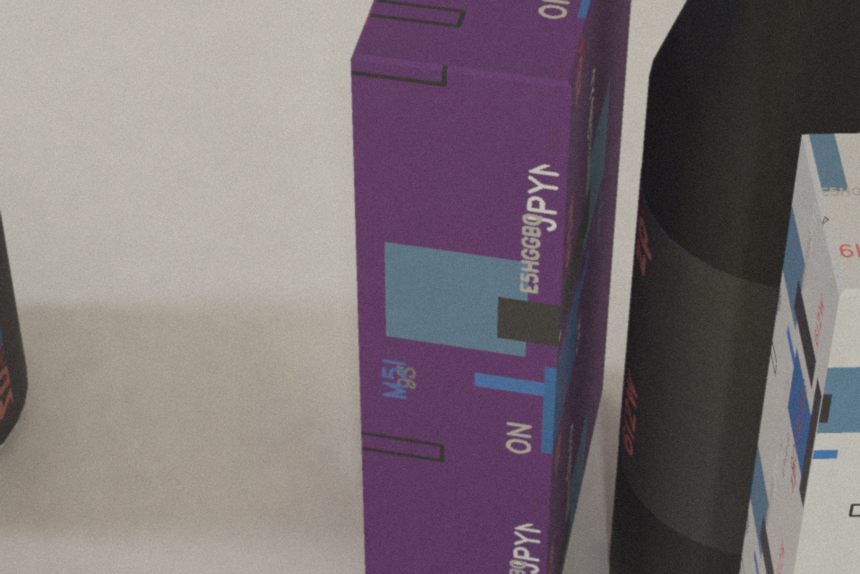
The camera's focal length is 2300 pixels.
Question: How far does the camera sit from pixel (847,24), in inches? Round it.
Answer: 15 inches

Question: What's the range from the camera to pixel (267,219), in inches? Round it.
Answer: 24 inches

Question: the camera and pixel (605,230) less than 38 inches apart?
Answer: Yes

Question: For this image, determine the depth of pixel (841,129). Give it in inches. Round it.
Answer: 16 inches

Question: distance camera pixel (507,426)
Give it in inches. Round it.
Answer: 18 inches

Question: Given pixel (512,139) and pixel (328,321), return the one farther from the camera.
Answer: Pixel (328,321)

